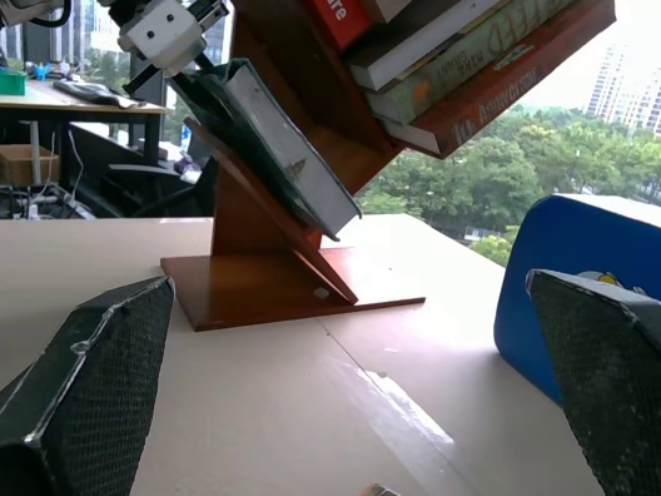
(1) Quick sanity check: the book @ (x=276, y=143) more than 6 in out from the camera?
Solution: Yes.
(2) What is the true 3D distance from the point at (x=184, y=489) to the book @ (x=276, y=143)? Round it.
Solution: 10 in.
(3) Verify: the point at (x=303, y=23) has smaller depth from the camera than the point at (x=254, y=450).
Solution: No.
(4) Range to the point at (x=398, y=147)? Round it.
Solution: 20 in.
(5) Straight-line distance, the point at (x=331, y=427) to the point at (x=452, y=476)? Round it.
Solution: 4 in.
